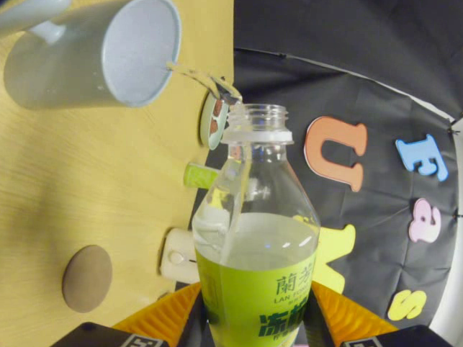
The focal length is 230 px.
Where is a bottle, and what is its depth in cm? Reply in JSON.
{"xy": [254, 221], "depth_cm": 9.4}
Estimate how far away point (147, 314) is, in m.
0.092
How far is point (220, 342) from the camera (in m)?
0.115
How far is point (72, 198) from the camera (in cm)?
20.6
